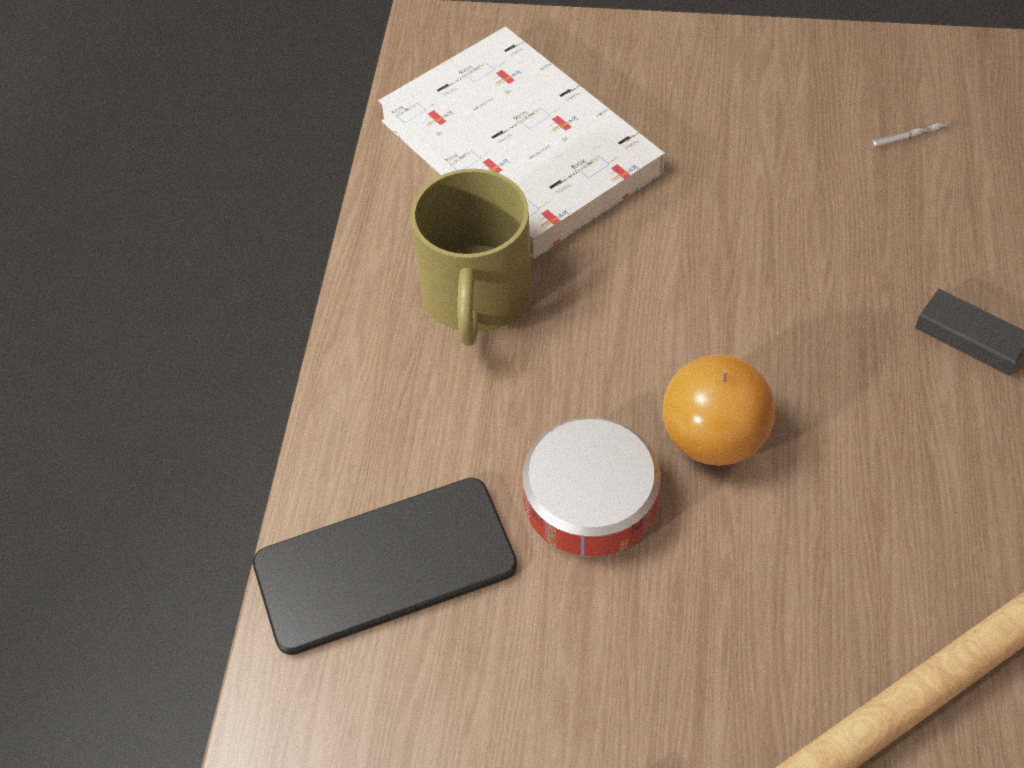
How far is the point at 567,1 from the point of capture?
2251 mm

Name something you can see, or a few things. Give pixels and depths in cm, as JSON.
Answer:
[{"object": "can", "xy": [591, 486], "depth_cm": 82.4}]

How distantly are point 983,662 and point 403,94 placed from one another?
0.586 meters

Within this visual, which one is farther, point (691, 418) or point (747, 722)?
point (691, 418)

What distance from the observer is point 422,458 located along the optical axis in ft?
2.888

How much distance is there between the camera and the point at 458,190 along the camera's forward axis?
3.039ft

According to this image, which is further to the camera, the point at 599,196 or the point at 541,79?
the point at 541,79

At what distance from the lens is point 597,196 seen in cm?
97.4

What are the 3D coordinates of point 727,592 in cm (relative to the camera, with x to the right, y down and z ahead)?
(13.0, 12.6, 81.9)

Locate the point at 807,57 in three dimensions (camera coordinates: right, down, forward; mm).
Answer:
(236, -261, 1081)

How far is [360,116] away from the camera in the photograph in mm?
2115

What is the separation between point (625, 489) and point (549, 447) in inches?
2.17

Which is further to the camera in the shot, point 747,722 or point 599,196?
point 599,196

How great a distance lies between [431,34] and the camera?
1.112 meters

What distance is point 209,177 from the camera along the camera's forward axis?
80.79 inches

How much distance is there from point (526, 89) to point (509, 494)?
34.5 centimetres

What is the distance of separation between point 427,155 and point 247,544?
810 mm

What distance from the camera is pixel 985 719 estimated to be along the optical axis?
2.522 ft
